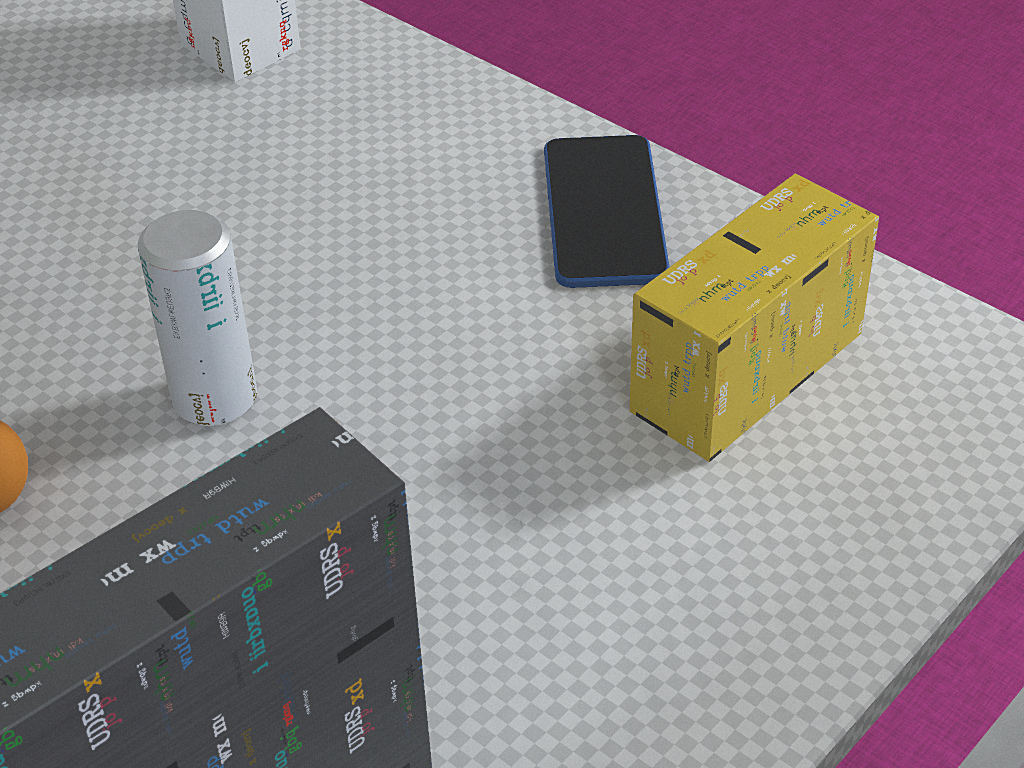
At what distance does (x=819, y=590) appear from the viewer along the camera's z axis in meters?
1.006

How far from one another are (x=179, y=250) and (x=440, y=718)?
303mm

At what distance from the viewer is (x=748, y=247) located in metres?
1.067

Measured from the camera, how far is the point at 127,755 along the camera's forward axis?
0.664 m

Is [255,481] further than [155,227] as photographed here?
No

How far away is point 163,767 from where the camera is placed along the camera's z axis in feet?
2.241

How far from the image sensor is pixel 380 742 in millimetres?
780

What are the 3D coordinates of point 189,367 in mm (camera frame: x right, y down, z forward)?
(-192, -10, 1069)

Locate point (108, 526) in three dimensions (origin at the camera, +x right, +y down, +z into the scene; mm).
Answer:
(-236, 83, 1052)

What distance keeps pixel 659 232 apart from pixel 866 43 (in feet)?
6.431

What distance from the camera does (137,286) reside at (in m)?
1.205

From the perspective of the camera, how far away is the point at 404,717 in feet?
2.568

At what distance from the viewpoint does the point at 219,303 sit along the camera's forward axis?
3.422ft

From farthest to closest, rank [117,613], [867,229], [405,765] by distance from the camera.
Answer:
[867,229], [405,765], [117,613]

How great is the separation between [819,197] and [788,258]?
0.062 metres

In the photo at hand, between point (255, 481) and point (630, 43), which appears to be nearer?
point (255, 481)

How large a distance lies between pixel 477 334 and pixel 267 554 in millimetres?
513
